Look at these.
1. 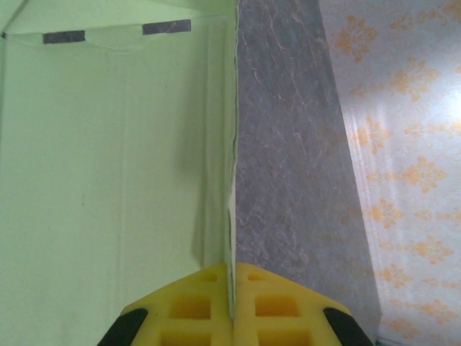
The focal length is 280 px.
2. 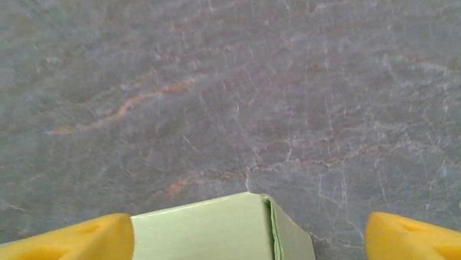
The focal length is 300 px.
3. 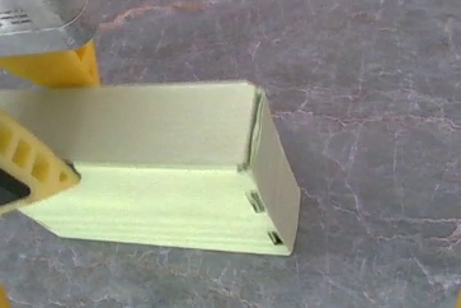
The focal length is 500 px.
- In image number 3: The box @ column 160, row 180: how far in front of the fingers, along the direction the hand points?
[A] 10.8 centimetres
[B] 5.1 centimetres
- A
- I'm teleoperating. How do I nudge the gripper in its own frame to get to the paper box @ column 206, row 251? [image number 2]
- Left 1.5 centimetres, down 2.0 centimetres, forward 0.7 centimetres
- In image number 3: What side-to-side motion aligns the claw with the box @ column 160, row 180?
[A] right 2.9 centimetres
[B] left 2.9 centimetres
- B
